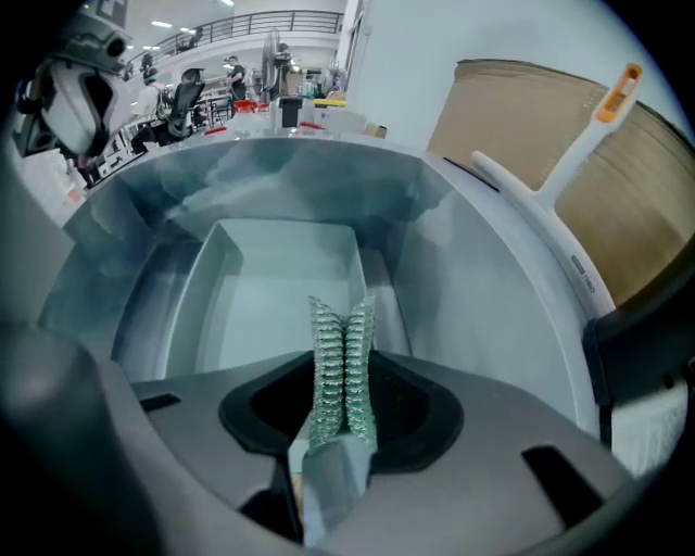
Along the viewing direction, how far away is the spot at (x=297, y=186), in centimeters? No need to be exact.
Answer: That's 14 centimeters.
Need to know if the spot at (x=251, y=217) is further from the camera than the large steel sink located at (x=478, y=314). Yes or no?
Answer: Yes
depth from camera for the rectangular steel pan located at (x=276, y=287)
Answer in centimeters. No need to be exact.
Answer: Roughly 17 centimeters from the viewpoint.
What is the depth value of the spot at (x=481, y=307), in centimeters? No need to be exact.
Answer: About 8 centimeters from the camera.
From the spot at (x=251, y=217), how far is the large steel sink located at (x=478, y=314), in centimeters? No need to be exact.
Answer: Somewhere around 22 centimeters.
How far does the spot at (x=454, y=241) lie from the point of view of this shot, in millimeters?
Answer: Around 107 millimeters.
